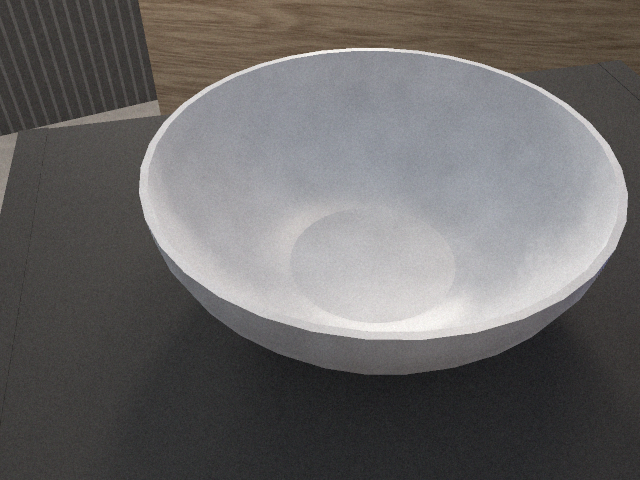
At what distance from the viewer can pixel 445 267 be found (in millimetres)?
285

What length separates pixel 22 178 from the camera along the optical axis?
34.1 cm

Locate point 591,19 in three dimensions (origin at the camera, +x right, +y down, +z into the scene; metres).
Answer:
(0.324, -0.263, 0.790)

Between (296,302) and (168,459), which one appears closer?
(168,459)

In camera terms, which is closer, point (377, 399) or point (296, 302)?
point (377, 399)

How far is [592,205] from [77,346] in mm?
208

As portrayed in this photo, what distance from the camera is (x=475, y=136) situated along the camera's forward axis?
0.314 meters

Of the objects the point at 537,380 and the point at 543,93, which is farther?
the point at 543,93

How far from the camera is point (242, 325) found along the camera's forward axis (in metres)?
0.204

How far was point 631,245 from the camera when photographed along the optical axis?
0.301 m

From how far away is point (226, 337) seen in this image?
0.263 m

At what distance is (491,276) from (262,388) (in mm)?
106

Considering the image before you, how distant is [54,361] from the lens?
0.837 ft

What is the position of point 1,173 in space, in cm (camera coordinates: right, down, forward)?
(-123.7, -25.8, 257.4)

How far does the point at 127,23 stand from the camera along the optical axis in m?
2.709

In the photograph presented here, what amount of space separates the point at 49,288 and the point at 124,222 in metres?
0.049

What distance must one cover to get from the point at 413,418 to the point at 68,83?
2833 mm
